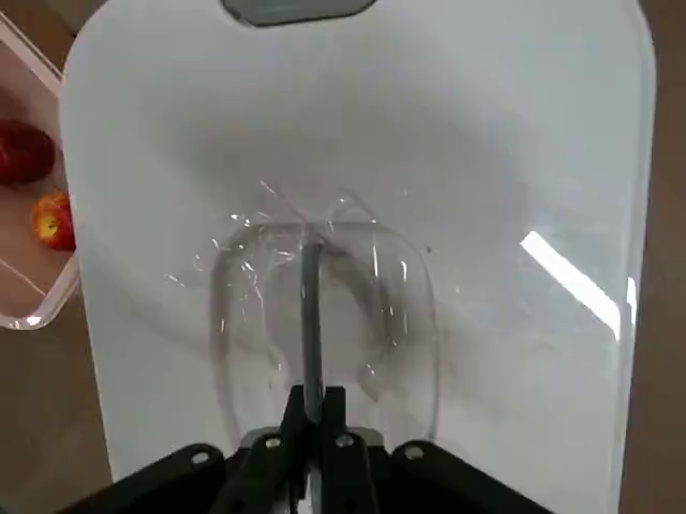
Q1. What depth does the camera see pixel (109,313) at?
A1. Around 7.2 in

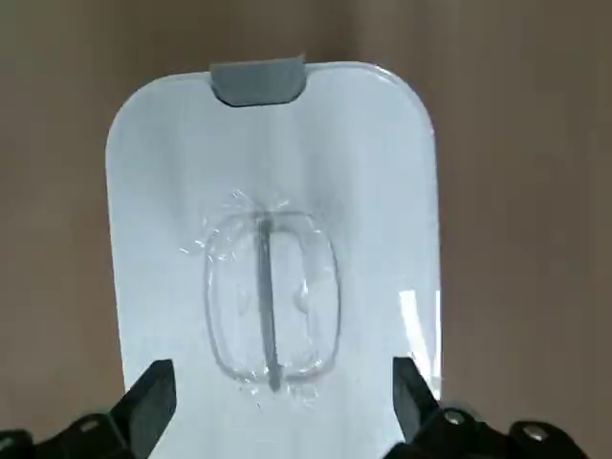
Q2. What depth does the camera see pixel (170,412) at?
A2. Around 5.4 in

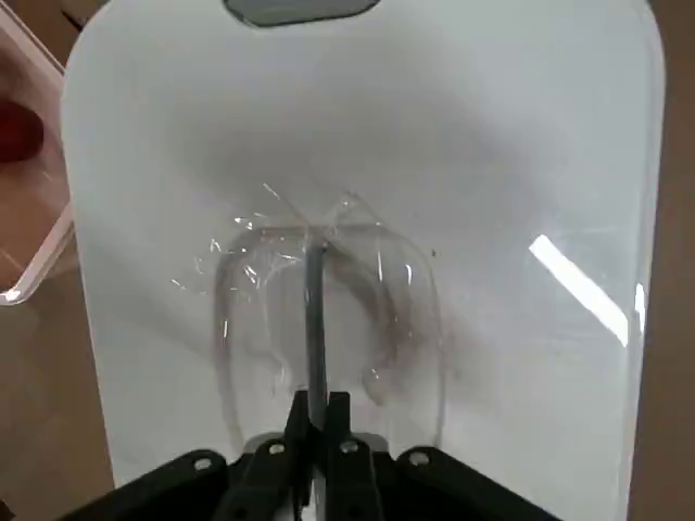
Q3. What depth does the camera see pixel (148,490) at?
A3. Around 3.7 in

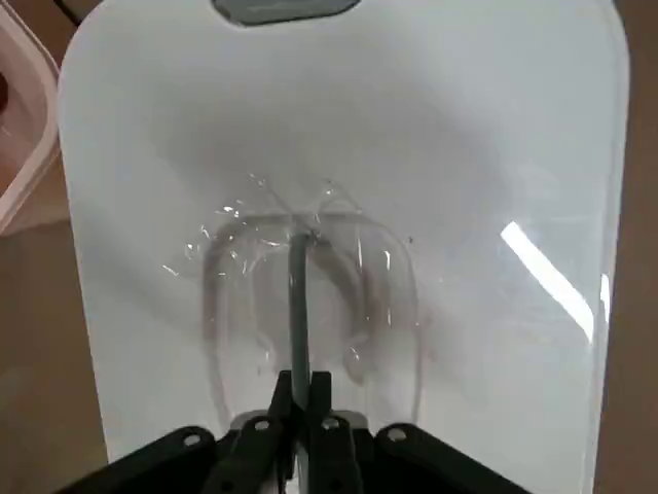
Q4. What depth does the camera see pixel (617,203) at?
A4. Around 7.4 in

